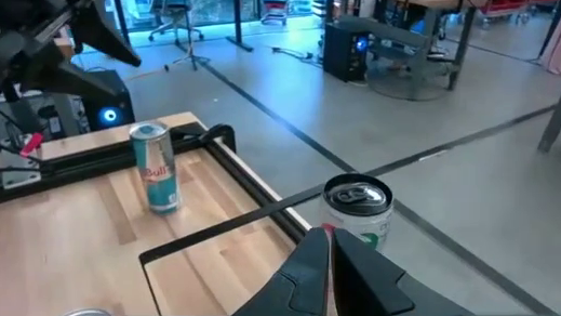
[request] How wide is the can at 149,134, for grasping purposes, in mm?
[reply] 49mm wide.
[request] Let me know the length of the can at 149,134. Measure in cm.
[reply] I make the can at 149,134 about 13.9cm.
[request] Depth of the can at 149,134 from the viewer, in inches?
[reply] It's roughly 19.0in from the lens.
